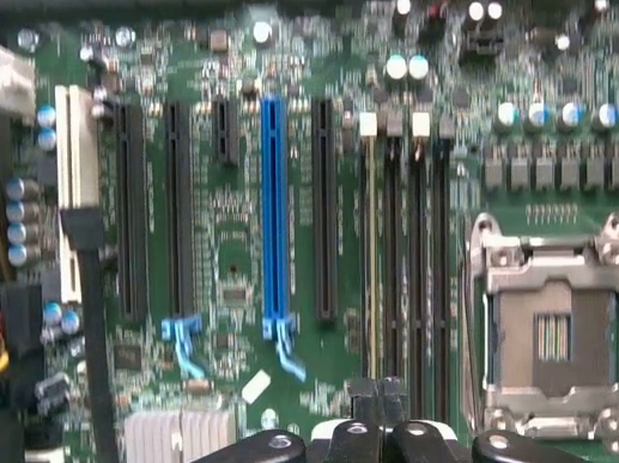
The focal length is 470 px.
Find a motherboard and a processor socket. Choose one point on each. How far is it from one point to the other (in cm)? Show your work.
Motherboard: at (388, 187), depth ≈ 19.6 cm
Processor socket: at (560, 367), depth ≈ 19.7 cm
Gap across the image ≈ 10.5 cm
Depth gap = 19.7 - 19.6 = 0.1 cm
Total distance = sqrt(gap across the image^2 + depth gap^2) = sqrt(10.5^2 + 0.1^2) = 10.5 cm
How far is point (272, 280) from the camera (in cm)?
19.3
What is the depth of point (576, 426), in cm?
19.6
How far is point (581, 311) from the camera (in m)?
0.196
